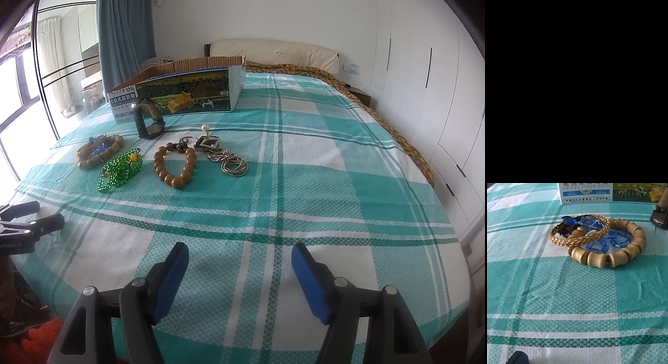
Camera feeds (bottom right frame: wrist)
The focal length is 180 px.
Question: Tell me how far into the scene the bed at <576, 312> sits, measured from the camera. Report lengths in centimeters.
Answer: Approx. 13.5 centimeters.

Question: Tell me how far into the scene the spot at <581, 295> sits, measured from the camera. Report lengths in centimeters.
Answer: Approx. 14.6 centimeters.

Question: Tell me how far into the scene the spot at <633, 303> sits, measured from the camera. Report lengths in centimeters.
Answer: Approx. 13.5 centimeters.

